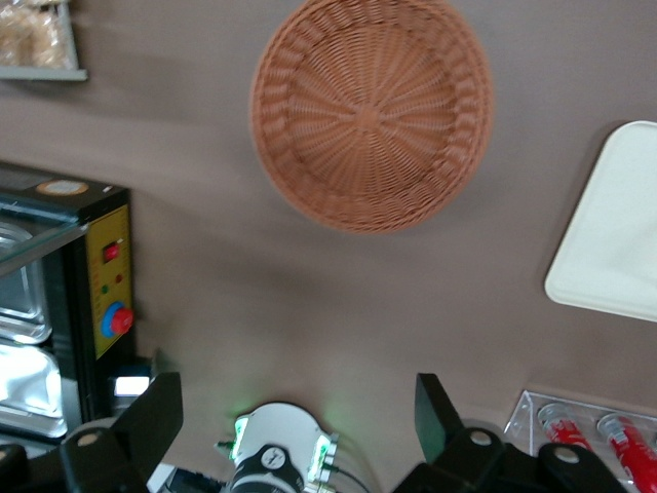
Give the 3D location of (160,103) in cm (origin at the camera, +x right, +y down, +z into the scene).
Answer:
(-24.1, -21.0, 56.0)

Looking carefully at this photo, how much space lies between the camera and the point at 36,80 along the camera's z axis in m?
0.567

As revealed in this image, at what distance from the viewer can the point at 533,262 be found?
58.4 cm

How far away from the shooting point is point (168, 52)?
1.745 feet

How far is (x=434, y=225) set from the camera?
1.903 ft

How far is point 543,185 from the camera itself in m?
0.539

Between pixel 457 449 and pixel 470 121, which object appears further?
pixel 470 121

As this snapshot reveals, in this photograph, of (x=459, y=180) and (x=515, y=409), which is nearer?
(x=459, y=180)

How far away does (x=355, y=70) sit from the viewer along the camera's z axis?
505 millimetres

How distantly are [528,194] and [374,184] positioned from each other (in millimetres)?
212

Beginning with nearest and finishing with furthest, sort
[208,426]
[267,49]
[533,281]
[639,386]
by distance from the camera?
[267,49] < [533,281] < [639,386] < [208,426]

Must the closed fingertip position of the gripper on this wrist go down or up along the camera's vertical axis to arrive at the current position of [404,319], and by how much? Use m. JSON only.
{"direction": "down", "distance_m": 0.058}

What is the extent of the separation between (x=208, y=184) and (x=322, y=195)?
0.586ft

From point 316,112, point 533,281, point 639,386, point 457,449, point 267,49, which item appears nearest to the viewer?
point 457,449

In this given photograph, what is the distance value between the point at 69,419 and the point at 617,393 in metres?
0.911

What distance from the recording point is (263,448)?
2.176 feet

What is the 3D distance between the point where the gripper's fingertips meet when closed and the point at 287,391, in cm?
61.8

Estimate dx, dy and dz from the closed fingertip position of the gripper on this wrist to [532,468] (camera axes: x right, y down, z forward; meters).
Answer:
(0.062, 0.002, -0.065)

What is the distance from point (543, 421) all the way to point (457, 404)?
0.458 ft

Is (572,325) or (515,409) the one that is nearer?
(572,325)

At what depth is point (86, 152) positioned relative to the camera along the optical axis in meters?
0.602

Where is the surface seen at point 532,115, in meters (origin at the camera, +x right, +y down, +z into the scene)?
(0.257, -0.175, 0.507)

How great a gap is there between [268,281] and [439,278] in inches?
10.75

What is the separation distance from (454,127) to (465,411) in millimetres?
492

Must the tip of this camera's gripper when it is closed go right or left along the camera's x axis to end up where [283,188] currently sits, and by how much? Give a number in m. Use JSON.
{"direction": "left", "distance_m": 0.052}

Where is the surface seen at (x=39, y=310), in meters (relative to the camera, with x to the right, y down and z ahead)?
(-0.439, 0.088, 0.596)

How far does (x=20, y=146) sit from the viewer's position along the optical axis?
2.004 ft
